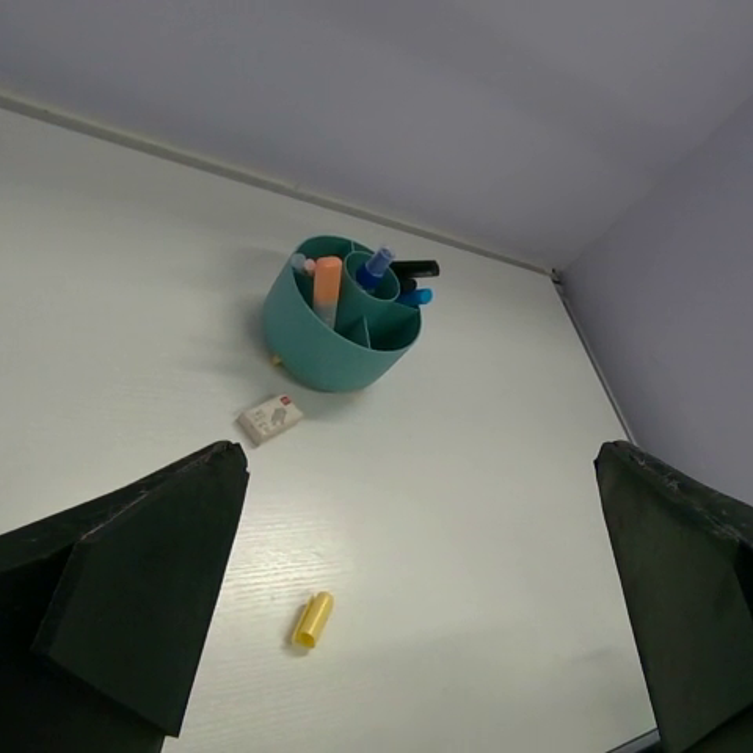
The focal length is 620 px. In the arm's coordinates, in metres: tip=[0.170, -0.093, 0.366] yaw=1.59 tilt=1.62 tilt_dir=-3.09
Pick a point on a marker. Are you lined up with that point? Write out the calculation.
Marker: pixel (330, 265)
Going straight down, the gripper lands at: (99, 743)
Gap right in the picture ~ 0.037 m
Gap up in the picture ~ 0.345 m
Picture right, in the arm's axes = (cos(yaw), sin(yaw)) = (cos(1.59), sin(1.59)) = (-0.019, 1.000)
Picture up, in the arm's axes = (-sin(yaw), cos(yaw)) = (-1.000, -0.019)
Move = gap right * picture right + gap up * picture up = 0.037 * (-0.019, 1.000) + 0.345 * (-1.000, -0.019) = (-0.346, 0.030) m
Target = tip + move = (0.170, -0.093) + (-0.346, 0.030) = (-0.176, -0.063) m
Length of the move = sqrt((-0.346)**2 + 0.030**2) = 0.347 m
Lined up (within 0.02 m)? 0.347 >= 0.02, so no
